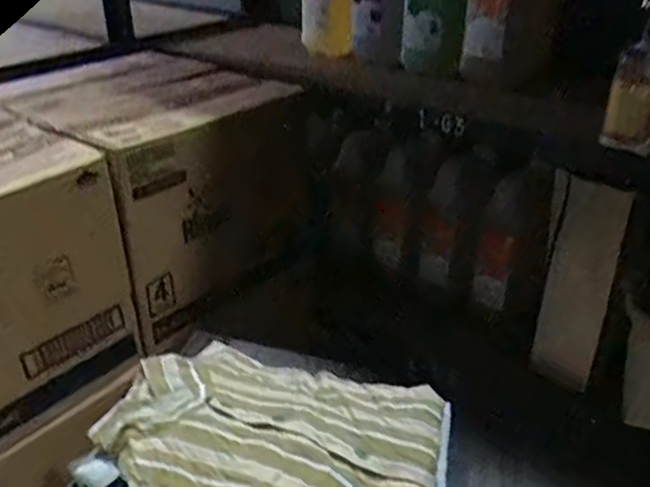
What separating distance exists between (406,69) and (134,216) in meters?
0.58

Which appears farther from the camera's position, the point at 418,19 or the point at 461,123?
the point at 418,19

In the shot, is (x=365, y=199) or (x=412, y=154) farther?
(x=365, y=199)

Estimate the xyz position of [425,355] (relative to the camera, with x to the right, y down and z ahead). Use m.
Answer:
(0.202, 0.226, 1.316)

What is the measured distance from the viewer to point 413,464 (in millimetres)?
650

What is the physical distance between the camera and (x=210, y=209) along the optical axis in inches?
39.41

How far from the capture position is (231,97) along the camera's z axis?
101.7 cm

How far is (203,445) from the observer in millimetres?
646

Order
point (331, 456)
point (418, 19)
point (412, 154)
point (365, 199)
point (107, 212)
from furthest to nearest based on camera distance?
point (365, 199)
point (412, 154)
point (418, 19)
point (107, 212)
point (331, 456)

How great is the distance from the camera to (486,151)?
41.36 inches

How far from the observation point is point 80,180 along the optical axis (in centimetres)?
83.7

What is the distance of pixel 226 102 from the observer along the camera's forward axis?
1007mm

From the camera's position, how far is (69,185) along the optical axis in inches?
32.47

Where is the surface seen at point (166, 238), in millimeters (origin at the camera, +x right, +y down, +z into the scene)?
(-236, -7, 977)

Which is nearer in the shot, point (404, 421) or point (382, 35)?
point (404, 421)

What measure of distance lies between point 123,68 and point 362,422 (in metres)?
0.84

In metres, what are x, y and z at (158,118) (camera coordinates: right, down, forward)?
(-0.244, -0.183, 0.961)

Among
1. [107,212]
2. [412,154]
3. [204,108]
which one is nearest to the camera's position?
[107,212]

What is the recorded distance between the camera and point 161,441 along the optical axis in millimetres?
650

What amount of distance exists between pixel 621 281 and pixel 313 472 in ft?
1.87

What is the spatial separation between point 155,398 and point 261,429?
12.9 centimetres

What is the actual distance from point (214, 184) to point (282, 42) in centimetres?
67.7

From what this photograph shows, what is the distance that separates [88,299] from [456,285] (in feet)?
2.48
